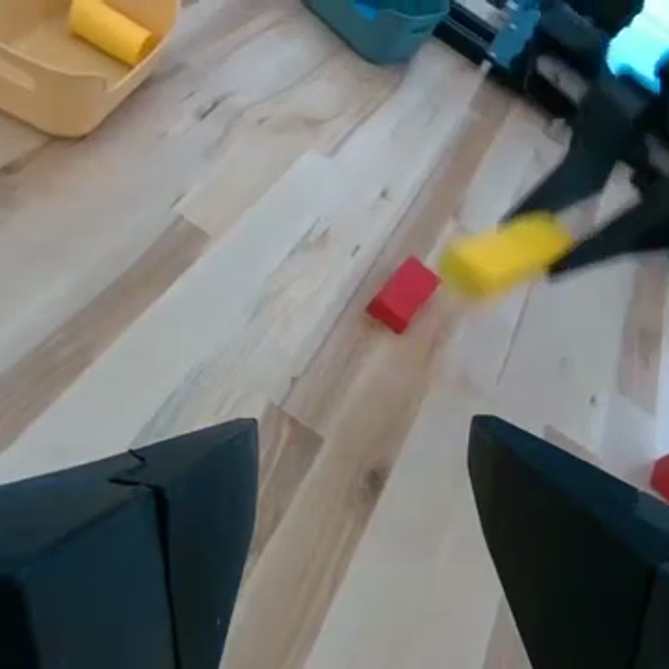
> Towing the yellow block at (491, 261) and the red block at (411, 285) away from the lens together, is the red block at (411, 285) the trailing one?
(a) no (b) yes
a
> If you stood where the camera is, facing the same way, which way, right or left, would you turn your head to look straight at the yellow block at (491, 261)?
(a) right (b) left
a
